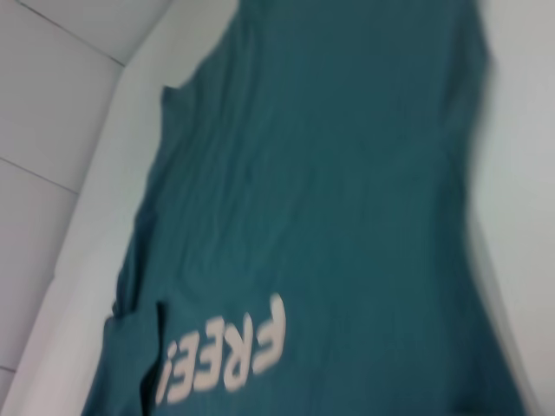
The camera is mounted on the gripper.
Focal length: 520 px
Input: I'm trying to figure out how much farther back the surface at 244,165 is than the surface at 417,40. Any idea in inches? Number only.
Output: 5.9
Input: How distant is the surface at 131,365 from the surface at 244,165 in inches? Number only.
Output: 9.2
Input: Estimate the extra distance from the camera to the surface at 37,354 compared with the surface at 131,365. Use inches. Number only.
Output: 12.7
